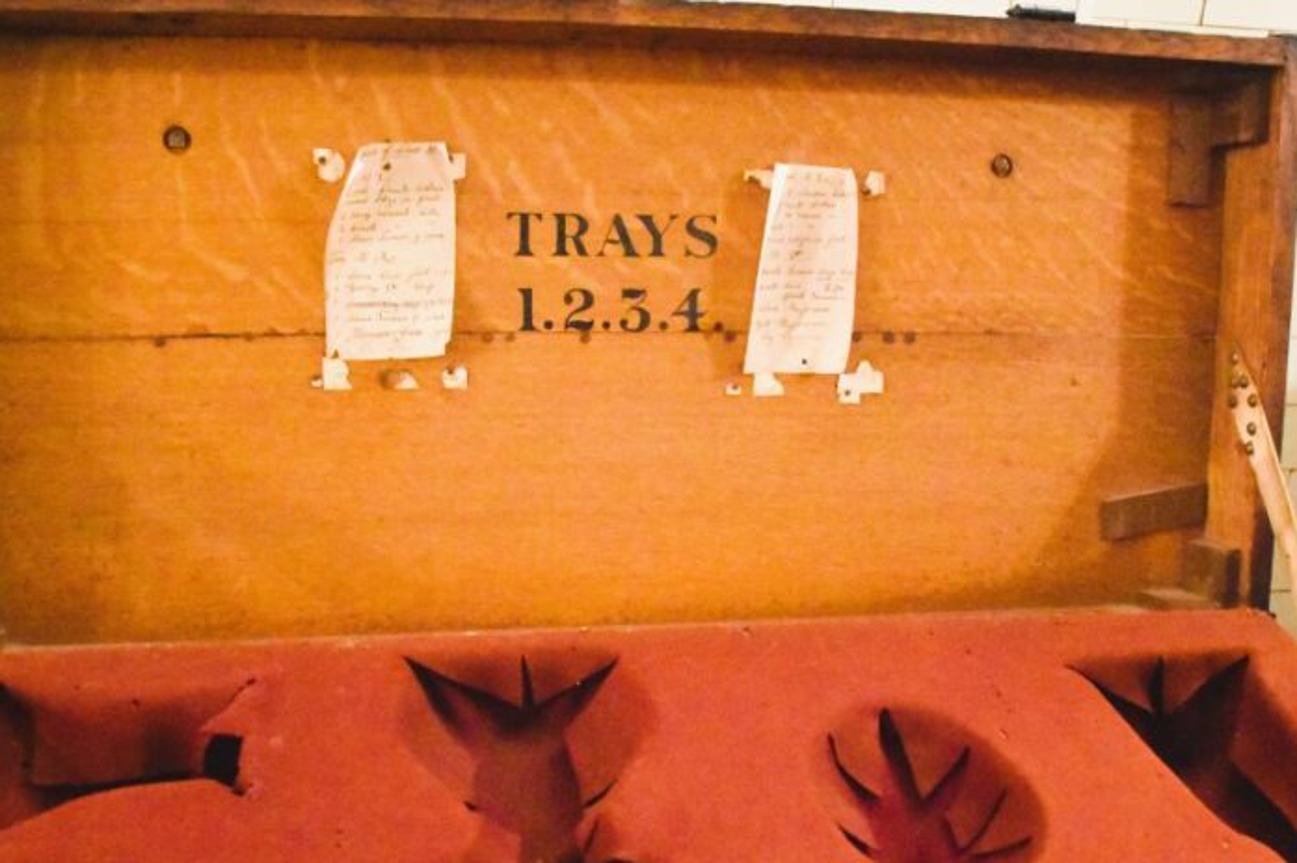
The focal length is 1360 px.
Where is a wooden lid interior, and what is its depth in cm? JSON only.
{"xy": [564, 436], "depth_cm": 95.7}
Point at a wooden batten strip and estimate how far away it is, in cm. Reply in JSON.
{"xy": [501, 13], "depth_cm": 84.9}
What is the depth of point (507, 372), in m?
0.944
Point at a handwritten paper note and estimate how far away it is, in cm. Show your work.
Location: (393, 255)
Endpoints: (382, 358), (404, 146)
Size in the image = sqrt((404 - 382)^2 + (358 - 146)^2) = 213 px
True size ≈ 14.4 cm
Depth = focal length * true size / size in the image = 1360 * 14.4 / 213 = 91.9 cm
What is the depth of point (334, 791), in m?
0.788
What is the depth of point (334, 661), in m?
0.910
